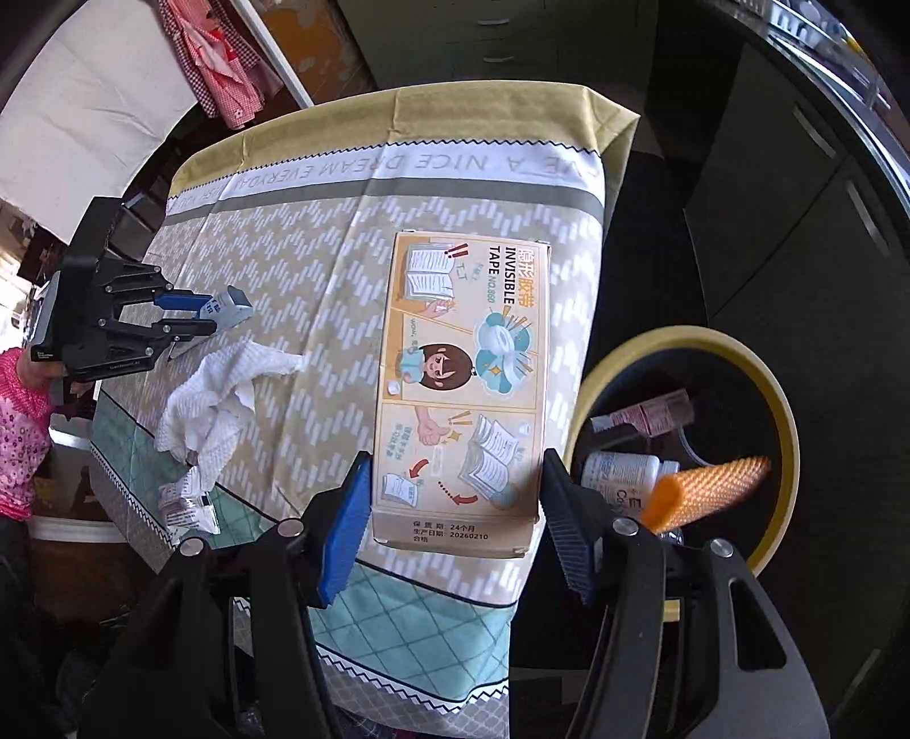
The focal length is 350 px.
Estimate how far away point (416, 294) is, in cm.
12.5
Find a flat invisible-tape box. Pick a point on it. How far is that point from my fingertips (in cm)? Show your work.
Where the fingertips would meet: at (454, 472), depth ≈ 12.9 cm
Flat invisible-tape box: at (464, 387), depth ≈ 11.9 cm
Forward = object depth − fingertip depth = 11.9 − 12.9 = -1.0 cm
Right of the fingertips ≈ 0.3 cm
Down from the fingertips ≈ -3.3 cm
Distance = √(forward² + right² + down²) = √((-1.0)² + 0.3² + (-3.3)²) = 3.5 cm
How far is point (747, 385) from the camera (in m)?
0.223
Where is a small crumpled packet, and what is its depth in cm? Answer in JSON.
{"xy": [187, 503], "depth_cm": 20.3}
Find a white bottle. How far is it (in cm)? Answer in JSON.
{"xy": [620, 472], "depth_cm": 25.7}
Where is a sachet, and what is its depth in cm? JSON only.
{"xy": [230, 304], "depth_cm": 24.9}
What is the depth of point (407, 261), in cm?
12.7
